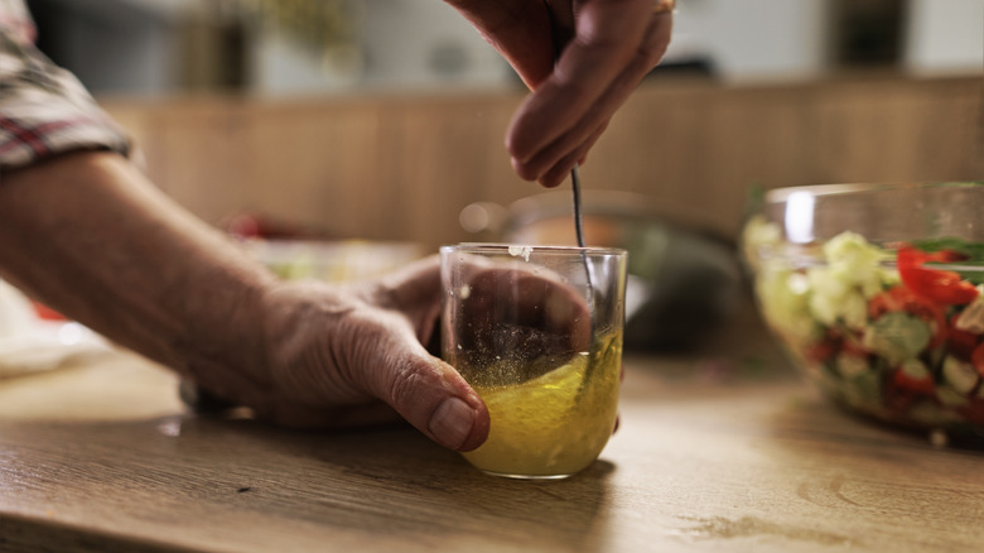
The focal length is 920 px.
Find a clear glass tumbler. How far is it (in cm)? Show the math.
Location: (536, 350)
Edges: (521, 246), (556, 476)
Span in the image = sqrt((556 - 521)**2 + (476 - 246)**2) = 233 px
Real span ~ 9.0 cm
Depth = focal length * real span / span in the image = 920 * 9.0 / 233 = 35.5 cm
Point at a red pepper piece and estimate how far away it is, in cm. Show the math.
Location: (934, 277)
Edges: (898, 255), (975, 298)
Span in the image = sqrt((975 - 898)**2 + (298 - 255)**2) = 88 px
Real span ~ 4.0 cm
Depth = focal length * real span / span in the image = 920 * 4.0 / 88 = 41.8 cm
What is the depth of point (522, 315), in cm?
35.6
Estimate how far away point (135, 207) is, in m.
0.467
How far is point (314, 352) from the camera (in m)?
0.411
